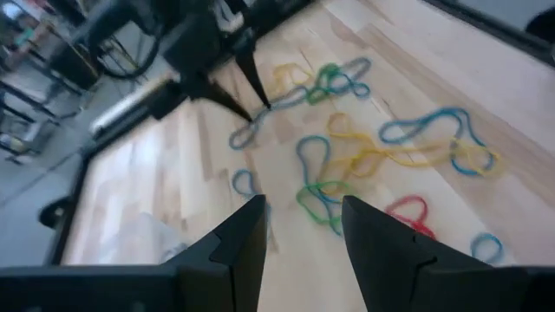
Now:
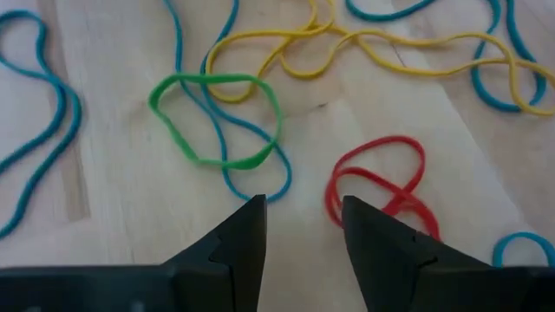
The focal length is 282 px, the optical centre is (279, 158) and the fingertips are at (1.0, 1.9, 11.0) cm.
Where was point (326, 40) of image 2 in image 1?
[371, 157]
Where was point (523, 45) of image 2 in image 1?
[478, 138]
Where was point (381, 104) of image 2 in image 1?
[402, 182]
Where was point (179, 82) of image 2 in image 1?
[307, 188]
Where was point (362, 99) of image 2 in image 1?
[392, 181]
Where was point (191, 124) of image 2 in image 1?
[314, 205]
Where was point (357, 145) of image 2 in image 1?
[391, 203]
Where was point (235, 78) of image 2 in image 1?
[330, 182]
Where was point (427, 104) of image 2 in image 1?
[426, 178]
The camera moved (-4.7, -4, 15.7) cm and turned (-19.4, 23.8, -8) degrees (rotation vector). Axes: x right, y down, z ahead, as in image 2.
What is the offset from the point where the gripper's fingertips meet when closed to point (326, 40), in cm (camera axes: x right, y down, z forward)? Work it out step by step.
Same point in image 1: (371, 157)
Lens distortion: small
Corrected for the turn = (371, 157) rotated by (19.4, -23.8, 8) degrees = (258, 64)
Shift in x = 258 − 326 = -68 px
Pixels from centre = 258 − 279 = -21 px
Depth = (focal length × move right − pixels from centre × move ahead) ÷ shift = (282 × (-4.7) − (-21) × 15.7) ÷ (-68) = (-1325.4 − (-329.7)) ÷ (-68) = -995.7 ÷ (-68) = 14.6 cm
Right of the camera = (x − centre x) × depth ÷ focal length = (326 − 279) × 14.6 ÷ 282 = 2.4 cm
Down from the camera = (y − centre y) × depth ÷ focal length = (40 − 158) × 14.6 ÷ 282 = -6.1 cm
Offset = (right, down, depth) − fingertips = (2.4, -6.1, 14.6) − (1.0, 1.9, 11.0) = (1.4, -8.0, 3.6) cm
Is that point where the fingertips would close? no
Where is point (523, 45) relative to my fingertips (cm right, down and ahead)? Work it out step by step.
Same point in image 1: (478, 138)
Lens distortion: small
Corrected for the turn = (478, 138) rotated by (19.4, -23.8, 8) degrees = (349, 66)
Shift in x = 349 − 523 = -174 px
Pixels from centre = 349 − 279 = 70 px
Depth = (focal length × move right − pixels from centre × move ahead) ÷ shift = (282 × (-4.7) − 70 × 15.7) ÷ (-174) = (-1325.4 − 1099) ÷ (-174) = -2424.4 ÷ (-174) = 13.9 cm
Right of the camera ≈ 12.2 cm
Down from the camera ≈ -5.7 cm
Offset = (right, down, depth) − fingertips = (12.2, -5.7, 13.9) − (1.0, 1.9, 11.0) = (11.2, -7.6, 2.9) cm
Is that point where the fingertips would close? no
